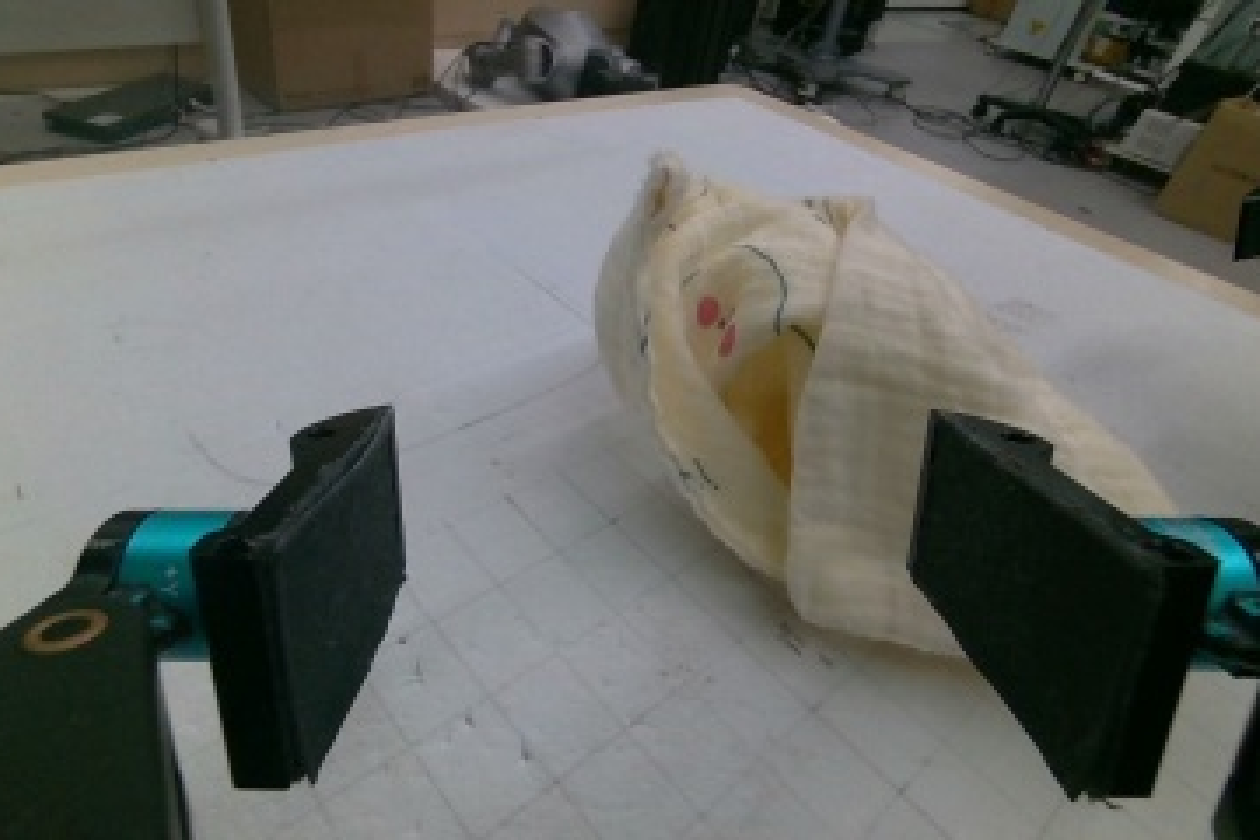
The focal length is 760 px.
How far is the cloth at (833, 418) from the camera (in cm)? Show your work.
Physical span: about 8.3 cm
Edge pixels: (719, 538), (959, 288)
Apparent span = sqrt((959 - 719)^2 + (538 - 288)^2) = 347 px
Depth = focal length * physical span / apparent span = 760 * 8.3 / 347 = 18.2 cm
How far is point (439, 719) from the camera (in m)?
0.164
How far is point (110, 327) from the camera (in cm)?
25.3
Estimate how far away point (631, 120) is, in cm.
50.3
